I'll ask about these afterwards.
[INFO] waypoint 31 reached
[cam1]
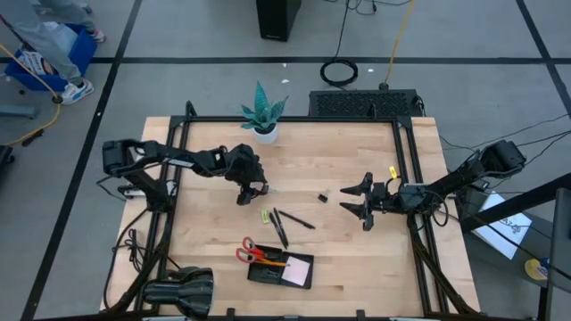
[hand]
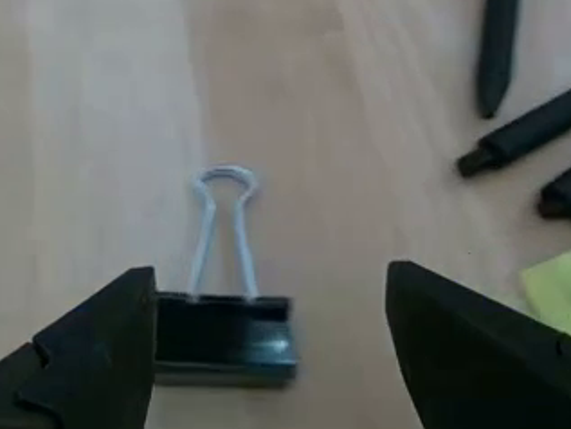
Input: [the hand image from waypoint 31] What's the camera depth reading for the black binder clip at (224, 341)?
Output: 13.0 cm
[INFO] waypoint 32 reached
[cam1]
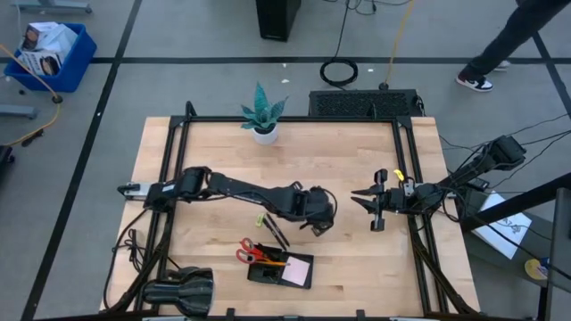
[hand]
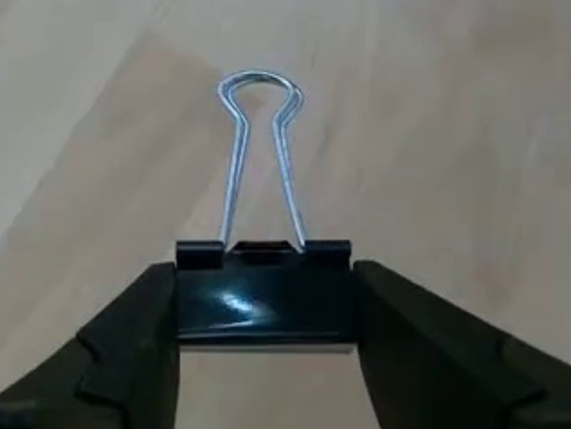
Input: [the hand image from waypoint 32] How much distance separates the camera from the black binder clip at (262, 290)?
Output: 10.0 cm
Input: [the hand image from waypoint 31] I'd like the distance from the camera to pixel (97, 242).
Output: 14.0 cm
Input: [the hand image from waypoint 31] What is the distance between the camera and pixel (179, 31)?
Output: 16.5 cm
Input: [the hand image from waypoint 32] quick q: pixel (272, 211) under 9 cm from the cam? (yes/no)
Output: No
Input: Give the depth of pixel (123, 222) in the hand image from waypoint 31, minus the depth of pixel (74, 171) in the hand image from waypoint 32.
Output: -4.0 cm
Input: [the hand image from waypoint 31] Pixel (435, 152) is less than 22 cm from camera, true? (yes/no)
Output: Yes
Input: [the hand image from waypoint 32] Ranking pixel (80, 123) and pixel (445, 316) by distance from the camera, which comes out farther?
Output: Pixel (80, 123)
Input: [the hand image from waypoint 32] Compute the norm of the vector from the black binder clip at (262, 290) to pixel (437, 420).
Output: 3.5 cm
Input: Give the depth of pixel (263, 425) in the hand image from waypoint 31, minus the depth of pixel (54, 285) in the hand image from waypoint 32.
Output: -4.5 cm
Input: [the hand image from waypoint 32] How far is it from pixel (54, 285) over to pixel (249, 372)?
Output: 6.6 cm
